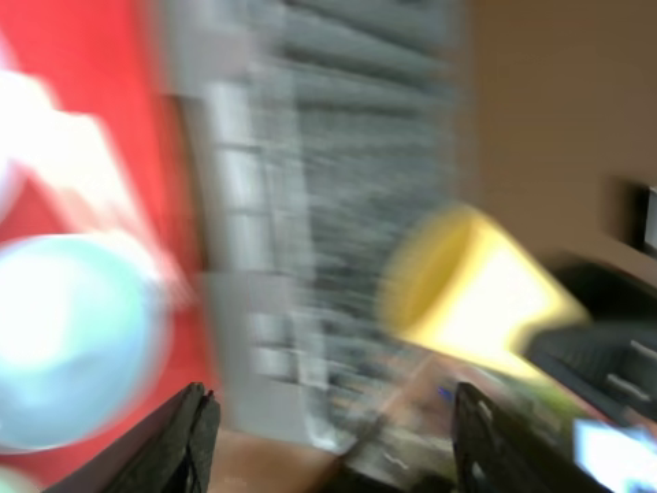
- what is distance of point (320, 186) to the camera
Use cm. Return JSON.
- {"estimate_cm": 50.4}
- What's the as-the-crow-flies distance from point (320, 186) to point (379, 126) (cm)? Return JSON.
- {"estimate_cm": 16.3}
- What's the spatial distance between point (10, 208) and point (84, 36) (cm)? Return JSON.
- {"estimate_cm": 12.6}
